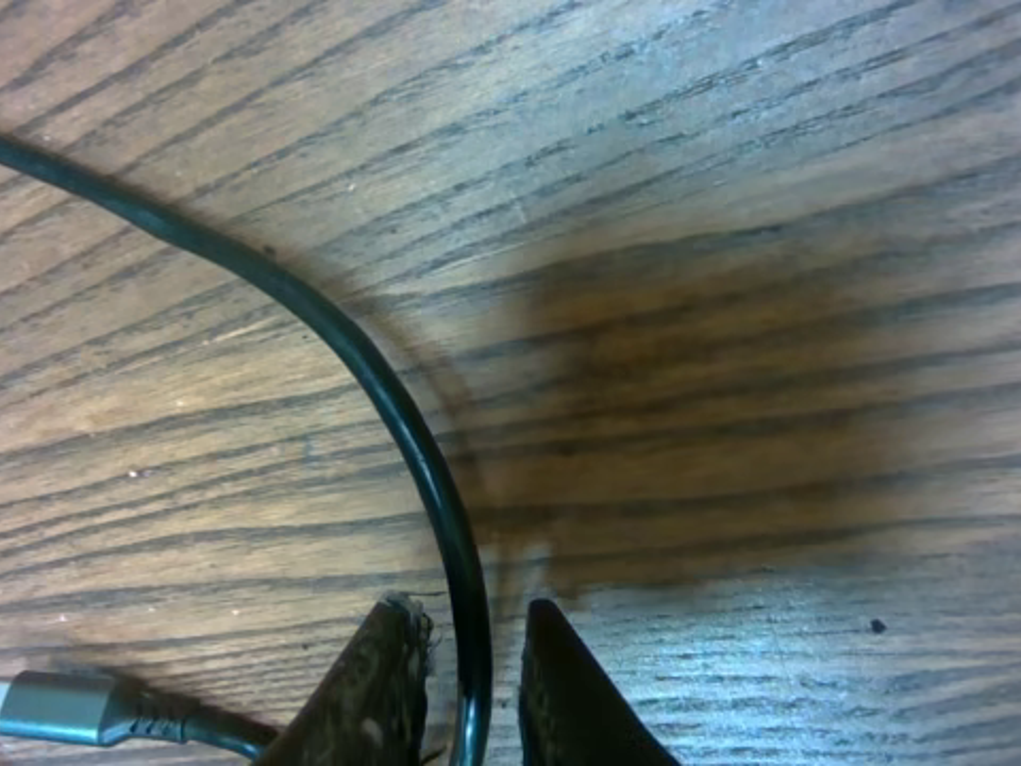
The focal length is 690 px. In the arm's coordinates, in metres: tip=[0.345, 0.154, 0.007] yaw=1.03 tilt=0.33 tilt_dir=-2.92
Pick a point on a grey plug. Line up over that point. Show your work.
Grey plug: at (43, 703)
Where the gripper would land: (495, 602)
Error right in the image ≈ -0.091 m
Error up in the image ≈ -0.036 m
Image right, in the arm's axes = (cos(yaw), sin(yaw)) = (cos(1.03), sin(1.03)) = (0.515, 0.857)
Image up, in the arm's axes = (-sin(yaw), cos(yaw)) = (-0.857, 0.515)
Move = error right * image right + error up * image up = -0.091 * (0.515, 0.857) + (-0.036) * (-0.857, 0.515) = (-0.016, -0.097) m
Target = tip + move = (0.345, 0.154) + (-0.016, -0.097) = (0.329, 0.057) m
Length of the move = sqrt((-0.016)^2 + (-0.097)^2) = 0.098 m
Lined up before the move (within 0.02 m)? 0.098 >= 0.02, so no
